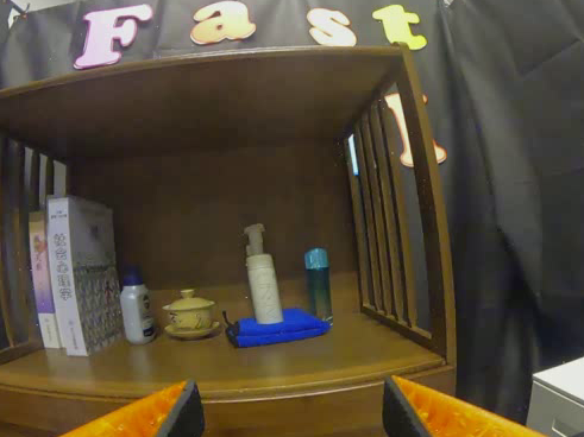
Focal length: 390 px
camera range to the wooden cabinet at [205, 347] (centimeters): 50.8
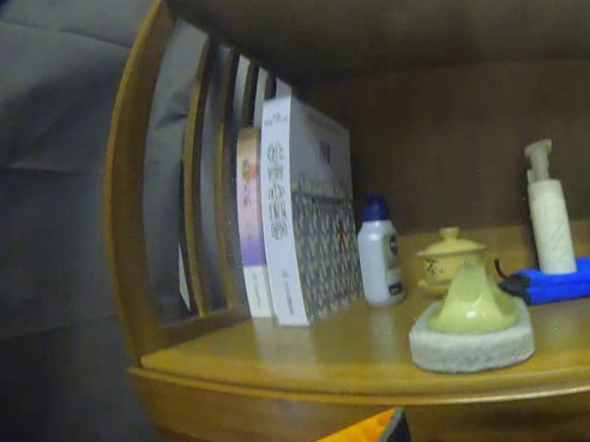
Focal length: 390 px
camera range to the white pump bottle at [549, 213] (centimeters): 36.8
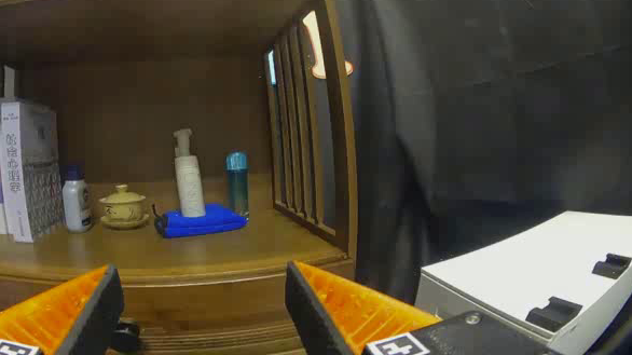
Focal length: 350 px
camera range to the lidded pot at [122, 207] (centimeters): 52.1
